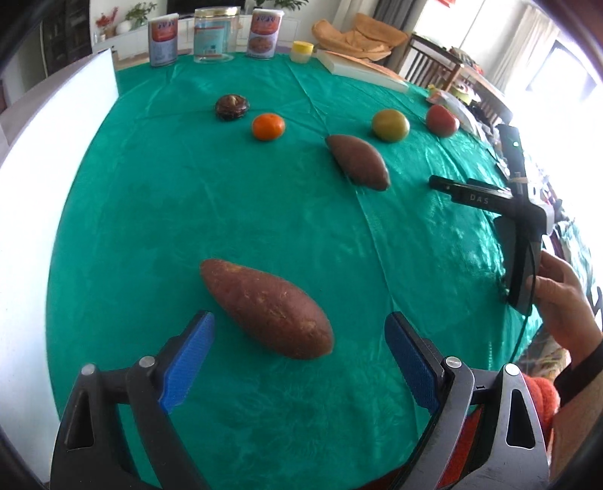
I want to know how far the spot at pixel (345, 61) is from the camera. In millimetres, please. Leave out the unit.
Answer: 396
Give the range difference of the spot at pixel (388, 241) relative to the spot at pixel (221, 436). In millimetres, please. Leave out the unit.
Answer: 95
In the actual world, the spot at pixel (467, 148) is how far from the spot at pixel (345, 61) in millimetres? Leave out the unit.
Answer: 341
I want to know how far the spot at pixel (467, 148) is from the camera. In millimetres, please. Leave out the unit.
Answer: 387
